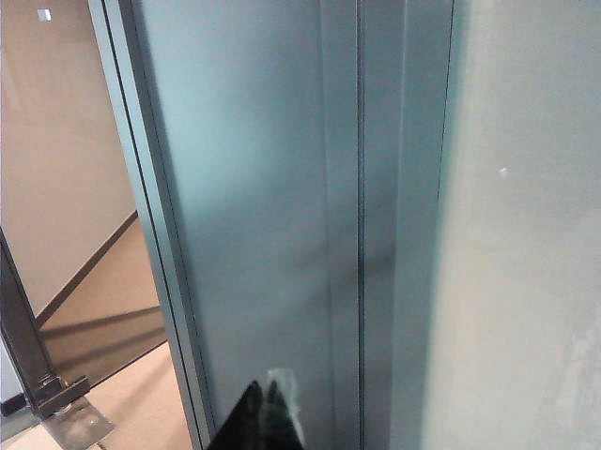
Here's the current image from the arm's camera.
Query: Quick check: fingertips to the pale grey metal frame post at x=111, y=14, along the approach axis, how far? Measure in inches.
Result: 13.6 inches
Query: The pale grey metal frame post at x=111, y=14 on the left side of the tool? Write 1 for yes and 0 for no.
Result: 1
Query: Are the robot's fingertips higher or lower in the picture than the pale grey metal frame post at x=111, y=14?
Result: lower
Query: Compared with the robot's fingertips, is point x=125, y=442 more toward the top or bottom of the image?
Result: bottom
